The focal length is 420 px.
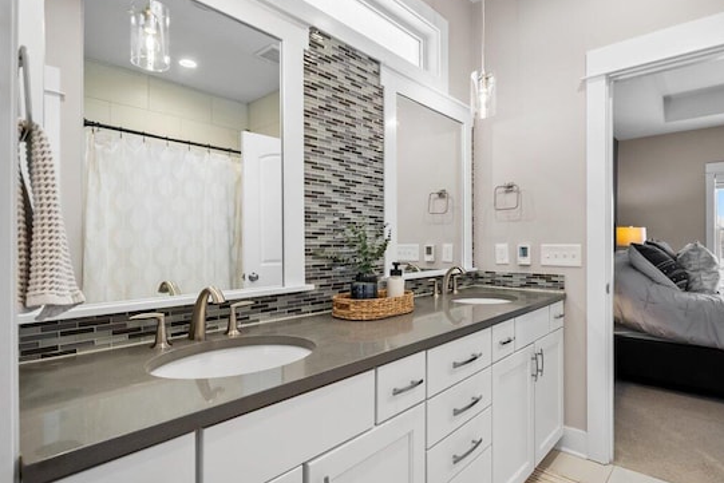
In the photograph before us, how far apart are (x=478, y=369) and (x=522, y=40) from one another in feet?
6.70

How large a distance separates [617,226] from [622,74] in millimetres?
4149

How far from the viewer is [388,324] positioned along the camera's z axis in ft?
4.95

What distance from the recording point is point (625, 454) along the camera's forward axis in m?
2.27

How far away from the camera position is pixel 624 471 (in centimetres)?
212

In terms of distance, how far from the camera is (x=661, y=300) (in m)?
3.23

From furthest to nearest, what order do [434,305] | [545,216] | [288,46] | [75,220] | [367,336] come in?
[545,216] → [434,305] → [288,46] → [367,336] → [75,220]

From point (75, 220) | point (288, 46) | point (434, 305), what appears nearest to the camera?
point (75, 220)

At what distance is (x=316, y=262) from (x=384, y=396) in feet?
2.41

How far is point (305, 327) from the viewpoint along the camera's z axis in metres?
1.44

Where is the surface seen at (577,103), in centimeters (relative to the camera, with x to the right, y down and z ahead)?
(119, -76, 233)

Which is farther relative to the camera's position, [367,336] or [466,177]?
[466,177]

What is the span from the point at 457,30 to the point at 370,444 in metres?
2.49

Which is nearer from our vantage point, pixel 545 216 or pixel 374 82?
pixel 374 82

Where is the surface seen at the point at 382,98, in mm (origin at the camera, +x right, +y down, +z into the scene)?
(98, -708, 2067)

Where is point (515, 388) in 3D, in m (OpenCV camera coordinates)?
(0.66, 0.63, 1.80)

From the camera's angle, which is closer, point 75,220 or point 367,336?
point 75,220

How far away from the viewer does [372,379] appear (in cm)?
107

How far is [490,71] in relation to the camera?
2.68 metres

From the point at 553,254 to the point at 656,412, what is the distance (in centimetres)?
142

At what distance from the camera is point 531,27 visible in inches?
99.0

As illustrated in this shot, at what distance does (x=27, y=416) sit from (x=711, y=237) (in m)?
6.67

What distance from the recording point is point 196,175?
4.42 ft
